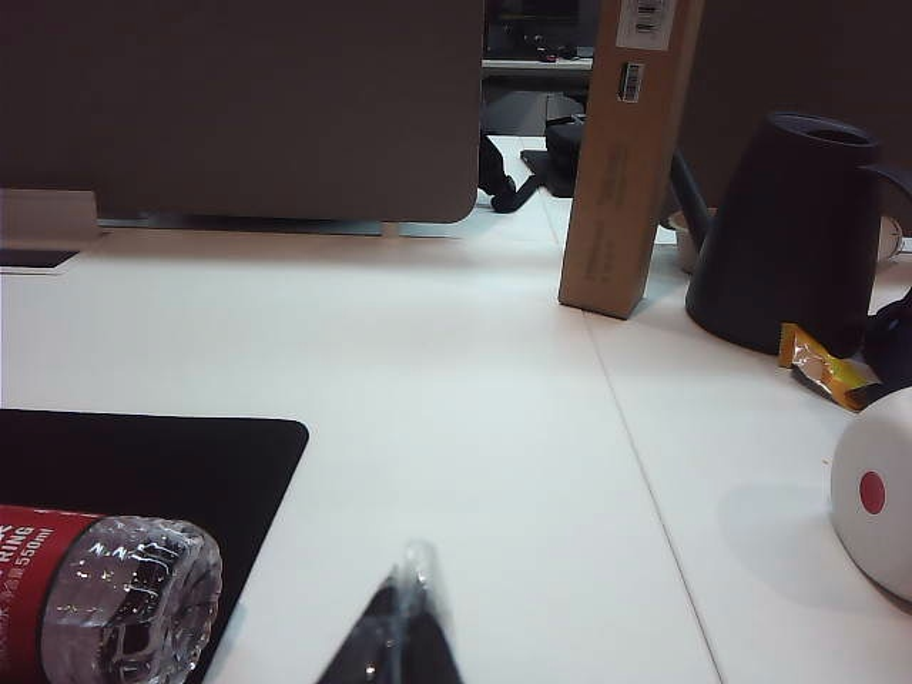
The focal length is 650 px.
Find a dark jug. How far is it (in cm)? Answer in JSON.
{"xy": [784, 230], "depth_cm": 49.0}
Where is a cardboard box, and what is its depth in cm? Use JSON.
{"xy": [627, 158], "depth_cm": 52.5}
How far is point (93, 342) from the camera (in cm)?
50.9
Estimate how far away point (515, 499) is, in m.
0.358
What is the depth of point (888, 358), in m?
0.476
